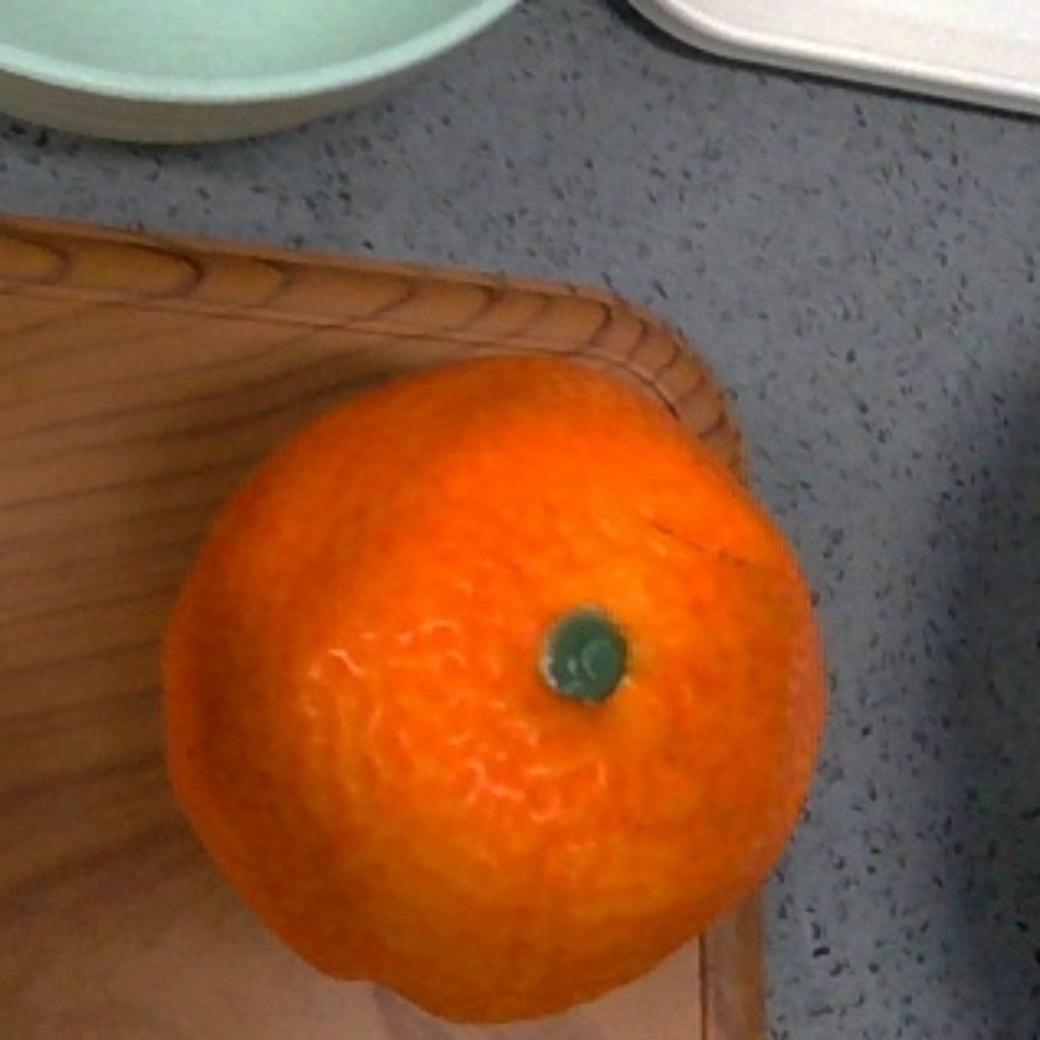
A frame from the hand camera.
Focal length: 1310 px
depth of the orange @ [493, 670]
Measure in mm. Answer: Estimated at 122 mm.
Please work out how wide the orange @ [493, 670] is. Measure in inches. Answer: Looks like 2.6 in.
